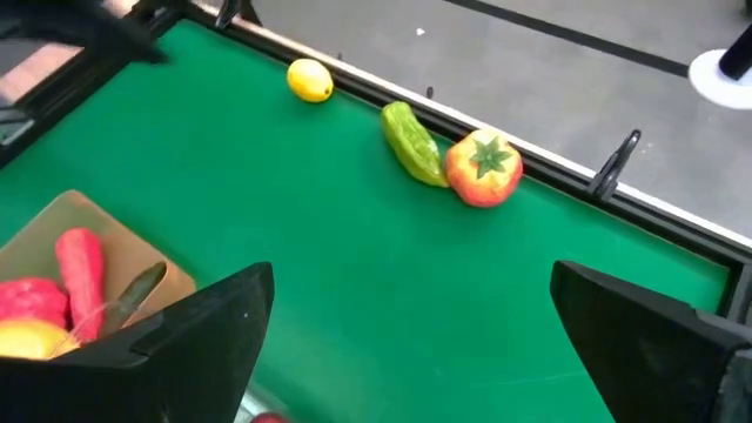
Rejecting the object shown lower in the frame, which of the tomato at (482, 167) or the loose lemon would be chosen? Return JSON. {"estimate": "the loose lemon"}
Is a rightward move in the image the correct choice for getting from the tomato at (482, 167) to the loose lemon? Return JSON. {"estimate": "no"}
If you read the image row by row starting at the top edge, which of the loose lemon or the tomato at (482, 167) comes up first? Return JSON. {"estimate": "the loose lemon"}
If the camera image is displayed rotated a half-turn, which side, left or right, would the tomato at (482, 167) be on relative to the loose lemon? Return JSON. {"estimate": "left"}
